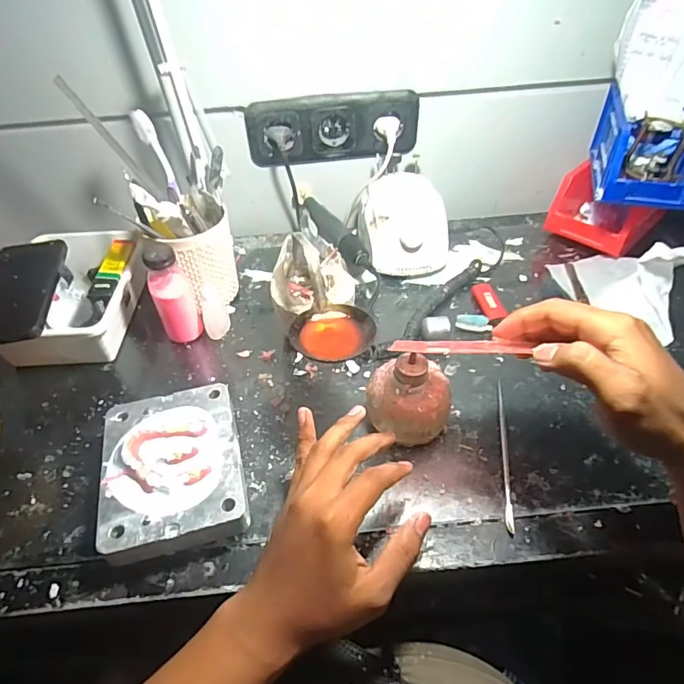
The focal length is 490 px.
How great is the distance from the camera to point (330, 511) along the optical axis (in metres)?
0.312

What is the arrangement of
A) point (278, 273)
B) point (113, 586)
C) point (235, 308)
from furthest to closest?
point (235, 308) → point (278, 273) → point (113, 586)

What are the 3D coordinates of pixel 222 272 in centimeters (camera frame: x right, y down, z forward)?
(-13.7, -8.0, 55.9)

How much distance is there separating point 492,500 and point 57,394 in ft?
1.428

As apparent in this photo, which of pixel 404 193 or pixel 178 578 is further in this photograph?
pixel 404 193

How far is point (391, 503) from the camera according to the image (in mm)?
405

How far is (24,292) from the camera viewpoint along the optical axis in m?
0.497

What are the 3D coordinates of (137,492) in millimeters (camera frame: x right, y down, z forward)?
(-161, 118, 379)

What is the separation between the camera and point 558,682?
549 mm

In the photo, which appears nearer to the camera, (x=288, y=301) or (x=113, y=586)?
(x=113, y=586)

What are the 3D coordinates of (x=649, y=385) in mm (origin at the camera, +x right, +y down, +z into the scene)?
(177, 25, 279)

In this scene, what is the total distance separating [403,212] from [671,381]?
1.253ft

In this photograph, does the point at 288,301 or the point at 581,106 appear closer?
the point at 288,301

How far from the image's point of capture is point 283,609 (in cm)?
30.5

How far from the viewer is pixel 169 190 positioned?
529 mm

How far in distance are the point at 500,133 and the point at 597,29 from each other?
0.151 meters

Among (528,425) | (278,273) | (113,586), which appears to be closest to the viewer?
(113,586)

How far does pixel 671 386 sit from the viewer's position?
0.942 ft

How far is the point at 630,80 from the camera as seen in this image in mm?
577

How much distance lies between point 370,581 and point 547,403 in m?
0.259

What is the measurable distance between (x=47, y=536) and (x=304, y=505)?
23.0 cm

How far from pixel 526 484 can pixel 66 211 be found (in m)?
0.668

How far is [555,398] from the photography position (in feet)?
1.556
